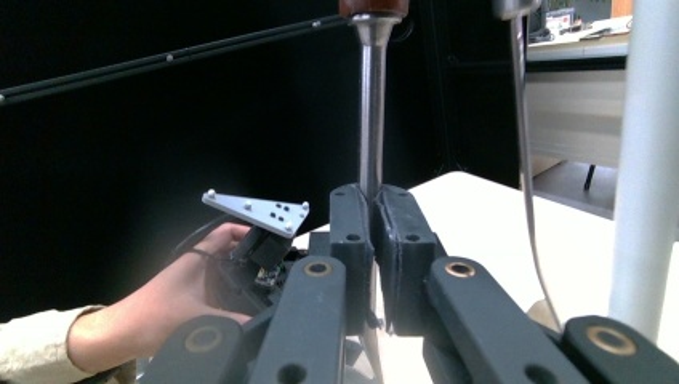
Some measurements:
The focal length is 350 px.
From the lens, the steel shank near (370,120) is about 106 mm away.
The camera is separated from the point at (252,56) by 1218 mm.
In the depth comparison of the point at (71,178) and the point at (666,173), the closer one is the point at (666,173).
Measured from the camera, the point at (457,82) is 1442 mm away.
